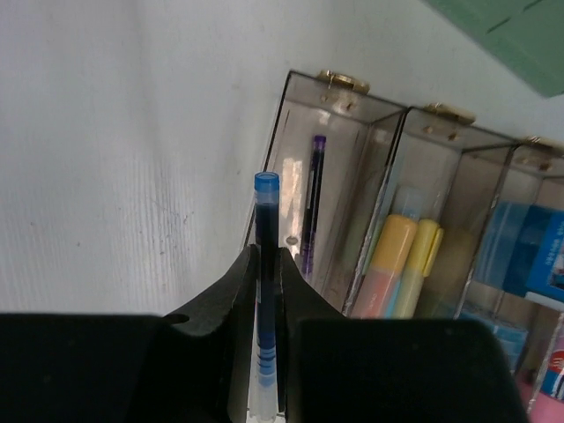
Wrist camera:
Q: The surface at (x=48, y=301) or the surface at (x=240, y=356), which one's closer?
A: surface at (x=240, y=356)
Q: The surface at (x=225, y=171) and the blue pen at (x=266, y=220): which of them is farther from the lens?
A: surface at (x=225, y=171)
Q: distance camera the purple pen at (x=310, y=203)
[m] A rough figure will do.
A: 0.28
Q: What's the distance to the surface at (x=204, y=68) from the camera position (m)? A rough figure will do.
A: 0.27
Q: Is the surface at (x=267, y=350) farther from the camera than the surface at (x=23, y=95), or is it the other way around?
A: surface at (x=23, y=95)
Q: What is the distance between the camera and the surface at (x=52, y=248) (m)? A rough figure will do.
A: 0.27
